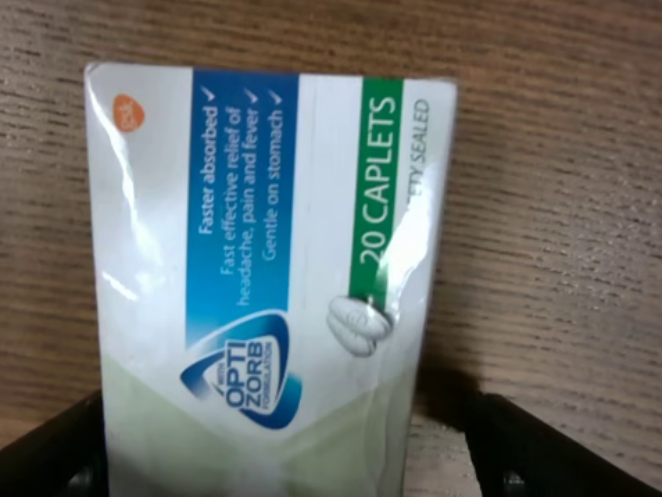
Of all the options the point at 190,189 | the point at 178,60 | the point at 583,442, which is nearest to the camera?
the point at 190,189

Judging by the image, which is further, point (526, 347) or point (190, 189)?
point (526, 347)

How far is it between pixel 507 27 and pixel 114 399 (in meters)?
0.094

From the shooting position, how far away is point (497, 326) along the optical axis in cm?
9.8

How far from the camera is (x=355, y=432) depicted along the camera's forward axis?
6.9 centimetres

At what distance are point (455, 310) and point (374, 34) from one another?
57mm

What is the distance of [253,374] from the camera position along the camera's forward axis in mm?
66

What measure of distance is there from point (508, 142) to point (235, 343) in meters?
0.065

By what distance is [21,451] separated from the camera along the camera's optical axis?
0.063m

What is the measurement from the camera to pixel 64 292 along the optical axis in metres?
0.090

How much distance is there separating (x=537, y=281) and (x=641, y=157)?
1.23 inches

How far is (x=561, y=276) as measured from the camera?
0.096 m

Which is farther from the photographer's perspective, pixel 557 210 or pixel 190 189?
pixel 557 210

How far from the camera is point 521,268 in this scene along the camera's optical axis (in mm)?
96

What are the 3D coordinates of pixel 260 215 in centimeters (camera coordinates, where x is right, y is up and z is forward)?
(-1.0, 0.4, 6.2)

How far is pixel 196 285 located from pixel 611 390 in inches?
3.72

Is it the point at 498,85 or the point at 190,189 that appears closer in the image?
the point at 190,189

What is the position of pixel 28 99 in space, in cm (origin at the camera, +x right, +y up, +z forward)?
(-5.8, 2.9, 8.2)

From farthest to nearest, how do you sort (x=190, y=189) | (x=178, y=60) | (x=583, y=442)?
(x=583, y=442)
(x=178, y=60)
(x=190, y=189)

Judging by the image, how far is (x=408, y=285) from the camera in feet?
0.215

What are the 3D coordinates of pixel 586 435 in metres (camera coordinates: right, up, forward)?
(0.058, -0.042, 0.105)

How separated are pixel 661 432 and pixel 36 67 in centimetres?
15.3

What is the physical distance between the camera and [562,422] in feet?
0.341
